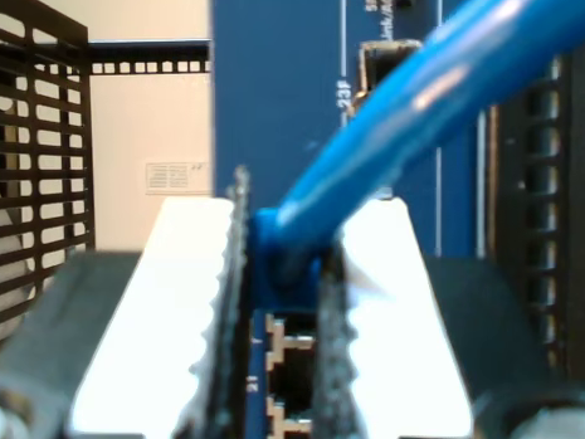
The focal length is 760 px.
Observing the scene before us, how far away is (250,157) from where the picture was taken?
12.8cm

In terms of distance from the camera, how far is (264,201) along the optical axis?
0.422 feet

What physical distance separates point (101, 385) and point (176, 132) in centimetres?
232.8

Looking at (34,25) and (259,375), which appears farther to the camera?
(34,25)

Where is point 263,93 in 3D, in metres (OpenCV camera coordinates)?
(-0.005, -0.021, 0.129)

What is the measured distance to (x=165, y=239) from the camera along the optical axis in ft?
0.319

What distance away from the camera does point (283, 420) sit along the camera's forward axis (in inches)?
5.08

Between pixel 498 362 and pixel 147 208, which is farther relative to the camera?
pixel 147 208

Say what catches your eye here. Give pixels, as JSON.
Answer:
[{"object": "cable", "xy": [459, 66]}]

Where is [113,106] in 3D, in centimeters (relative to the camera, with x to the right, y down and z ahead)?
(-54.0, -34.2, 233.5)

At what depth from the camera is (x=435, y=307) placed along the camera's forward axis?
0.275 ft

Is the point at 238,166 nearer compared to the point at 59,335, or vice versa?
the point at 59,335

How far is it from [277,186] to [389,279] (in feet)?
0.143

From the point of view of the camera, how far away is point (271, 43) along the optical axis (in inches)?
5.07

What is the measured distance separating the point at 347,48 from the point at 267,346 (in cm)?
5.2

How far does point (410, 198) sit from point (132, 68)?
2.245 feet

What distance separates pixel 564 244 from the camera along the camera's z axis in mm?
119

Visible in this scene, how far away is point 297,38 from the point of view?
129 millimetres
